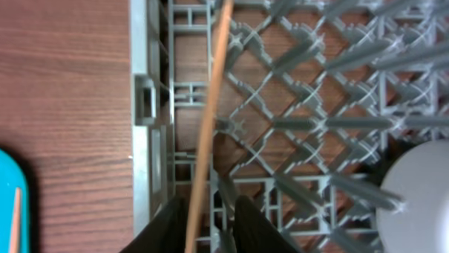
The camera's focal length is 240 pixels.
How far left/right, up/down and in/out from the fingertips is the grey dish rack at pixel (405, 55), in cm? Round it. Tell me briefly.
The move is 17 centimeters right, 4 centimeters up and 14 centimeters forward.
